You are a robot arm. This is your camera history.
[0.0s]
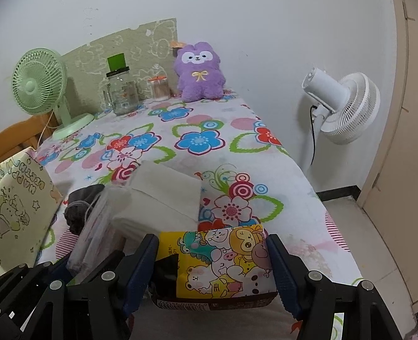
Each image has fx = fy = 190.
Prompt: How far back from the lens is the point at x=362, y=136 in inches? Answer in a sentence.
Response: From the viewpoint of this photo, the point at x=362, y=136 is 31.5 inches away.

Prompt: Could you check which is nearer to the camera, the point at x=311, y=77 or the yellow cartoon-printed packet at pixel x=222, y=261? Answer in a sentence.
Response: Between the yellow cartoon-printed packet at pixel x=222, y=261 and the point at x=311, y=77, the nearer to the camera turns out to be the yellow cartoon-printed packet at pixel x=222, y=261.

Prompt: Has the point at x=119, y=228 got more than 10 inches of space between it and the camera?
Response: no

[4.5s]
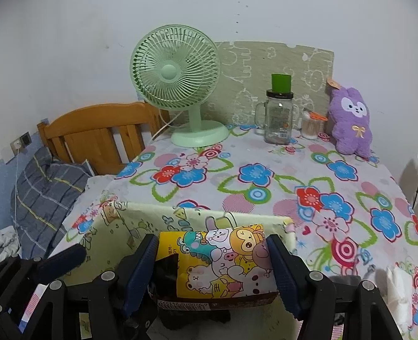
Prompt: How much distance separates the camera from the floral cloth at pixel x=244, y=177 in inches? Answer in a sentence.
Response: In camera coordinates, the floral cloth at pixel x=244, y=177 has a depth of 15.1 inches.

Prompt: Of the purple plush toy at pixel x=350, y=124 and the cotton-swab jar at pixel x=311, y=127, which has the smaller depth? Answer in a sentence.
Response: Looking at the purple plush toy at pixel x=350, y=124 and the cotton-swab jar at pixel x=311, y=127, the camera sits closer to the purple plush toy.

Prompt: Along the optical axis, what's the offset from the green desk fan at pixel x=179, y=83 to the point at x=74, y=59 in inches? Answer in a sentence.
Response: The front-to-back separation from the green desk fan at pixel x=179, y=83 back to the point at x=74, y=59 is 8.8 inches.

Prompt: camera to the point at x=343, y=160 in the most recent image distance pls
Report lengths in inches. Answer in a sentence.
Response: The estimated depth of the point at x=343, y=160 in the most recent image from the camera is 16.2 inches.

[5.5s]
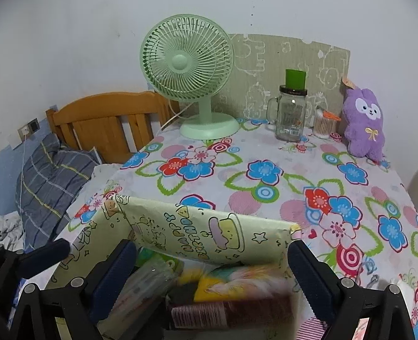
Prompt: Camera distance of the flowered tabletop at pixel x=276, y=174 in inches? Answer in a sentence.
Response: Measured from the camera, the flowered tabletop at pixel x=276, y=174 is 14.3 inches away.

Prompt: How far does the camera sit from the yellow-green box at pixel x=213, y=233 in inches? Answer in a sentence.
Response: The yellow-green box at pixel x=213, y=233 sits 6.8 inches from the camera.

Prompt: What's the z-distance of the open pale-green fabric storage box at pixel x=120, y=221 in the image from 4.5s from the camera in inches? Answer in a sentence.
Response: The open pale-green fabric storage box at pixel x=120, y=221 in the image from 4.5s appears at a camera distance of 7.8 inches.

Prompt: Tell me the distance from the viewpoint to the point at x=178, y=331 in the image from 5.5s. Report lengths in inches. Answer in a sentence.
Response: The point at x=178, y=331 in the image from 5.5s is at a depth of 5.7 inches.

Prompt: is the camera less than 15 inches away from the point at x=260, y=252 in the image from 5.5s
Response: yes

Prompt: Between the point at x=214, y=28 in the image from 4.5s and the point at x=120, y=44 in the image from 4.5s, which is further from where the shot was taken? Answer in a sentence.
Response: Given the point at x=120, y=44 in the image from 4.5s and the point at x=214, y=28 in the image from 4.5s, the farther one from the lens is the point at x=120, y=44 in the image from 4.5s.

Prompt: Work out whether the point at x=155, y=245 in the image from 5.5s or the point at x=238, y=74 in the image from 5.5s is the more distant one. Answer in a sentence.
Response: Between the point at x=155, y=245 in the image from 5.5s and the point at x=238, y=74 in the image from 5.5s, the greater distance from the camera belongs to the point at x=238, y=74 in the image from 5.5s.

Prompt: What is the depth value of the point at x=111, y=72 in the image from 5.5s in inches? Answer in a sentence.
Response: Seen from the camera, the point at x=111, y=72 in the image from 5.5s lies at a depth of 25.9 inches.

